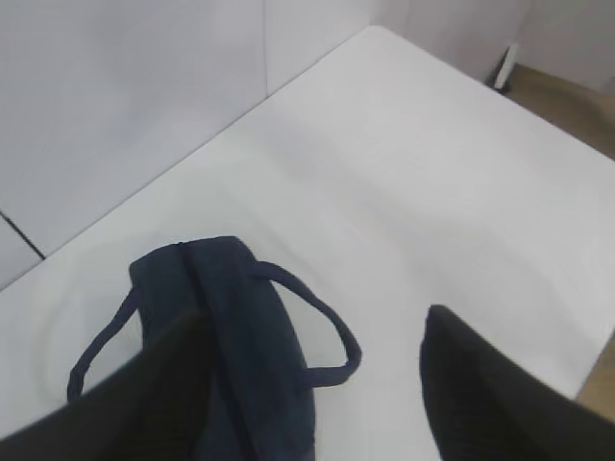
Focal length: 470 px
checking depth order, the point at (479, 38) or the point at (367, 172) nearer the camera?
the point at (367, 172)
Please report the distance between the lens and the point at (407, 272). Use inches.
24.8 inches
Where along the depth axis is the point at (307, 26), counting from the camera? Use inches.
29.7 inches
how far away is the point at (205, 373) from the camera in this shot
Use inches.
4.4 inches
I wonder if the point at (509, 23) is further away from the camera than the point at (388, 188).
yes
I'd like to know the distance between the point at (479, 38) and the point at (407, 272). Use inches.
40.7 inches
